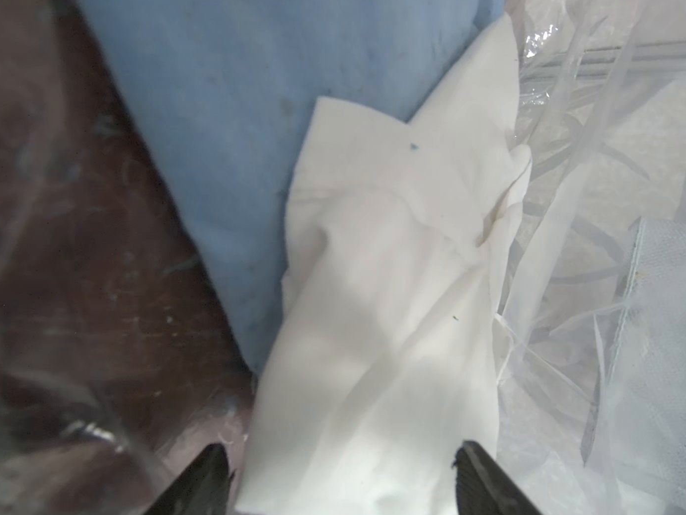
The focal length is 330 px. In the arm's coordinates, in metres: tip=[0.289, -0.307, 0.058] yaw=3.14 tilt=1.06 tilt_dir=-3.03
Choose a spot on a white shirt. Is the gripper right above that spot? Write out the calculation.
White shirt: pixel (384, 308)
Spot straight below the gripper: (329, 451)
Offset right in the picture: about 0.024 m
Offset up in the picture: about 0.035 m
Picture right, in the arm's axes = (cos(yaw), sin(yaw)) = (cos(3.14), sin(3.14)) = (-1.000, 0.002)
Picture up, in the arm's axes = (-sin(yaw), cos(yaw)) = (-0.002, -1.000)
Move = offset right * picture right + offset up * picture up = 0.024 * (-1.000, 0.002) + 0.035 * (-0.002, -1.000) = (-0.024, -0.035) m
New position = tip + move = (0.289, -0.307) + (-0.024, -0.035) = (0.265, -0.342) m
Distance to move = sqrt((-0.024)^2 + (-0.035)^2) = 0.042 m
Lined up (within 0.02 m)? 0.042 >= 0.02, so no
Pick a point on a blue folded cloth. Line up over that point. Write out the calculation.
Blue folded cloth: pixel (255, 103)
Spot straight below the gripper: (329, 451)
Offset right in the picture: about 0.005 m, ignoring height (the point only appears left of the landing spot because of the viewpoint)
Offset up in the picture: about 0.088 m
Picture right, in the arm's axes = (cos(yaw), sin(yaw)) = (cos(3.14), sin(3.14)) = (-1.000, 0.002)
Picture up, in the arm's axes = (-sin(yaw), cos(yaw)) = (-0.002, -1.000)
Move = offset right * picture right + offset up * picture up = 0.005 * (-1.000, 0.002) + 0.088 * (-0.002, -1.000) = (-0.005, -0.088) m
New position = tip + move = (0.289, -0.307) + (-0.005, -0.088) = (0.284, -0.395) m
Distance to move = sqrt((-0.005)^2 + (-0.088)^2) = 0.088 m
Lined up already (within 0.02 m)? 0.088 >= 0.02, so no
